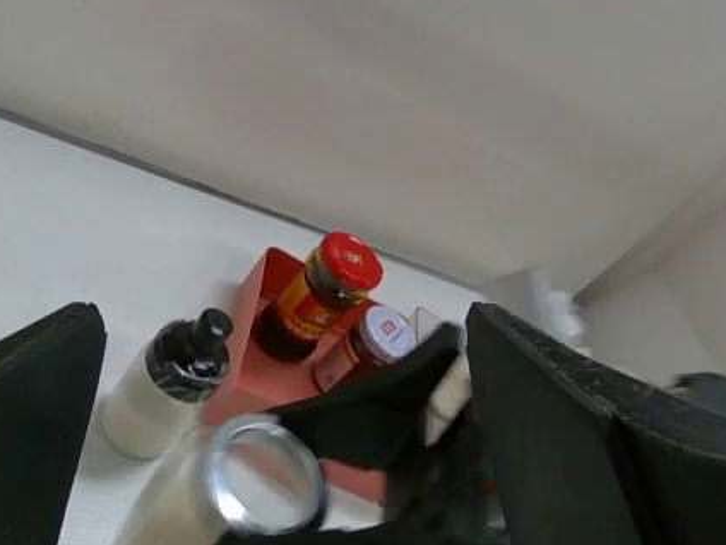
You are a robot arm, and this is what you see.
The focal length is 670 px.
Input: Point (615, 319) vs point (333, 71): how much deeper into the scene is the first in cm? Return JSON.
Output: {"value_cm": 38.5}
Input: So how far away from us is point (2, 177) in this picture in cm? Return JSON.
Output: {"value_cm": 59.9}
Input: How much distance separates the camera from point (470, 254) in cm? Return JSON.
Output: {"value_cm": 98.2}
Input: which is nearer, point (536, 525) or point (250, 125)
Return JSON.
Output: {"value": "point (536, 525)"}
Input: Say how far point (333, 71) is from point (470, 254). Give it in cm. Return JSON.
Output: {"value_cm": 37.6}
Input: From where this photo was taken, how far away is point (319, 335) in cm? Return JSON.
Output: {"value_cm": 64.3}
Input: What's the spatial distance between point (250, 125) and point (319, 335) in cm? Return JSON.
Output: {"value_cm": 26.1}
